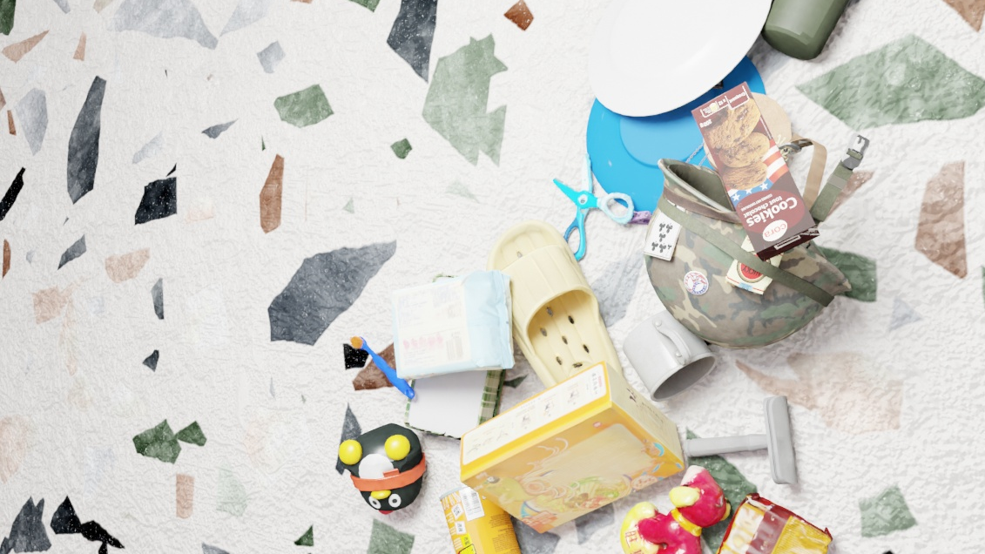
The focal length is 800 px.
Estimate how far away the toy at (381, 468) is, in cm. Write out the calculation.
Opposite edges: (336, 467), (426, 467)
True size ≈ 11.4 cm
Size in pixels = 426 - 336 = 90 px
Distance = focal length * true size / size in pixels = 800 * 11.4 / 90 = 101.3 cm
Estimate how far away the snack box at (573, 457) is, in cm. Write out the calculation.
Opposite edges: (467, 486), (652, 402)
True size ≈ 22.0 cm
Size in pixels = sqrt((652 - 467)^2 + (486 - 402)^2) = 203 px
Distance = focal length * true size / size in pixels = 800 * 22.0 / 203 = 86.7 cm
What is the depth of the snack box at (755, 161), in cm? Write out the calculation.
Opposite edges: (716, 96), (790, 248)
True size ≈ 14.2 cm
Size in pixels = sqrt((790 - 716)^2 + (248 - 96)^2) = 169 px
Distance = focal length * true size / size in pixels = 800 * 14.2 / 169 = 67.2 cm
